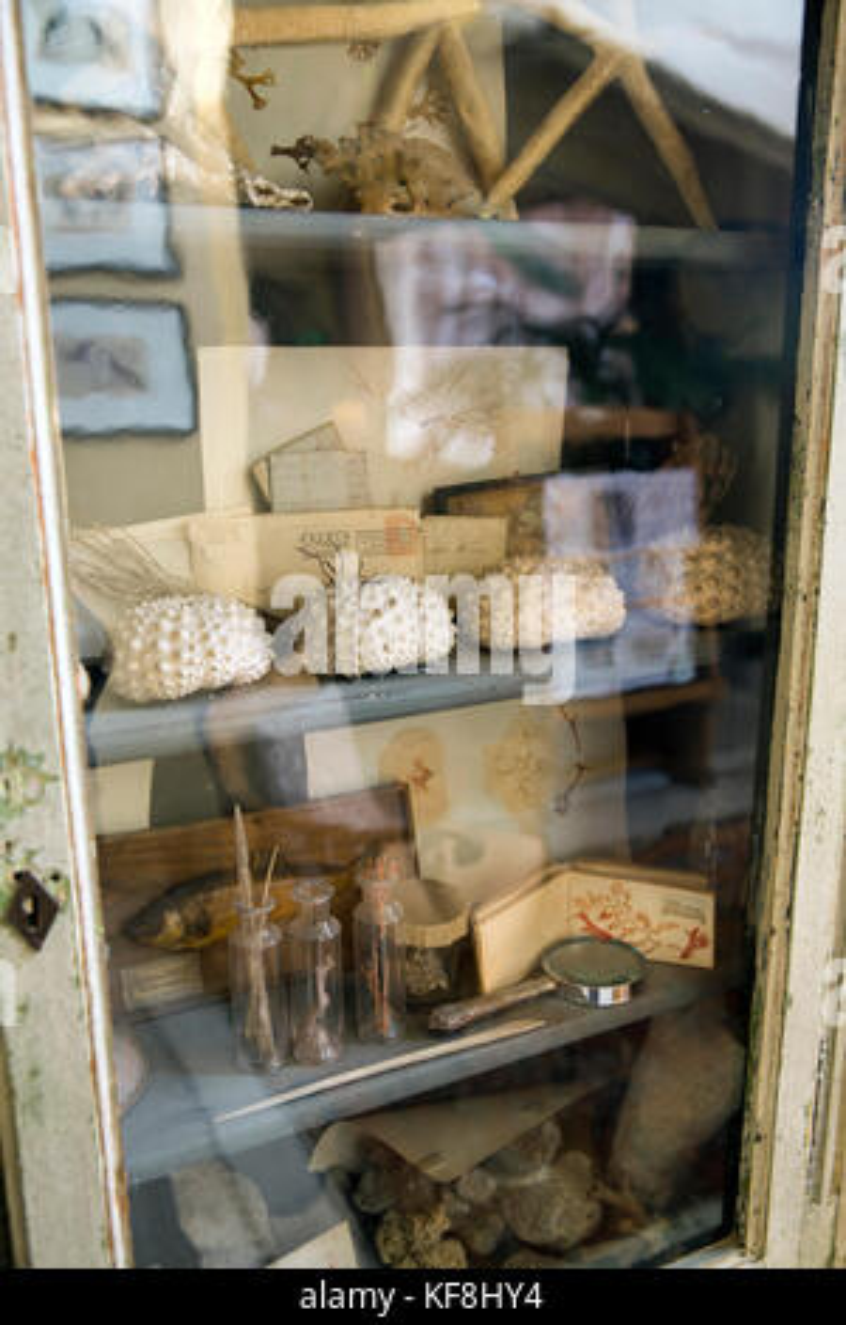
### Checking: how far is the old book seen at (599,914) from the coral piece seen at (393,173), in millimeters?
Somewhere around 465 mm.

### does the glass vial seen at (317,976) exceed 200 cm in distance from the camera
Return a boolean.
false

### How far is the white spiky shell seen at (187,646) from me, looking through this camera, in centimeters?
It's 61 cm away.

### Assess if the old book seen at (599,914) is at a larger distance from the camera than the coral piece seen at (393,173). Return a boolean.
true

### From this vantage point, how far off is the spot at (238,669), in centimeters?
About 62 cm.

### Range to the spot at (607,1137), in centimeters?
The spot at (607,1137) sits about 79 cm away.

